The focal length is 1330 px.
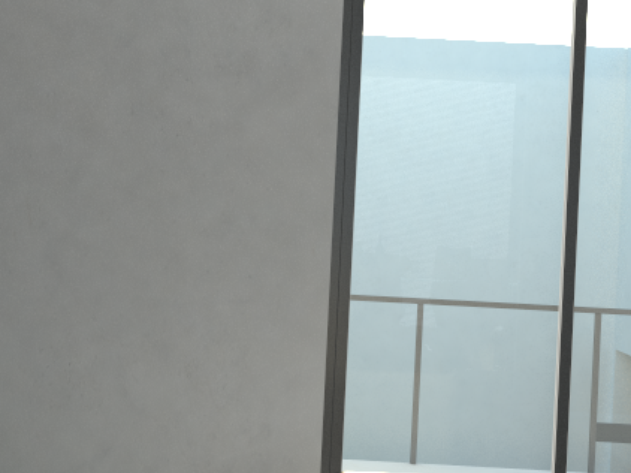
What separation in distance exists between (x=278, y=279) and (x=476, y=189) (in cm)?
91

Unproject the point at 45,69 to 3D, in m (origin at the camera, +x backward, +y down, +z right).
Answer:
(-5.31, -0.68, -1.10)

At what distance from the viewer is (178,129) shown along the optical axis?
5.38m

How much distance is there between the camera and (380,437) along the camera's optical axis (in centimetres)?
564

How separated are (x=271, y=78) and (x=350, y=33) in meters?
0.40

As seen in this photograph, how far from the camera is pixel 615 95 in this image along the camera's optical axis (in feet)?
18.7

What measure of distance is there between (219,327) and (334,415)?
617 millimetres

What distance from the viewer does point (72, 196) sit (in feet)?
17.5

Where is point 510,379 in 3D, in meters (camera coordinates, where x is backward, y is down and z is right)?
(-5.68, 0.58, 0.80)

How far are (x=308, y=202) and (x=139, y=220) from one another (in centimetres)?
69

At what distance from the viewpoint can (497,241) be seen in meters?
5.64

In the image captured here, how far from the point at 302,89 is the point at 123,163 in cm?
79

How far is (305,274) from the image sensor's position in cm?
546

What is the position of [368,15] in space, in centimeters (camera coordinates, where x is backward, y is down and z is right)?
(-554, -92, 22)

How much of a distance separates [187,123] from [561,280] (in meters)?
1.68

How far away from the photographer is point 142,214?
5.38 meters

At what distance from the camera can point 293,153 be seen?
17.8 feet

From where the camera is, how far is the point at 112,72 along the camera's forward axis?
534cm
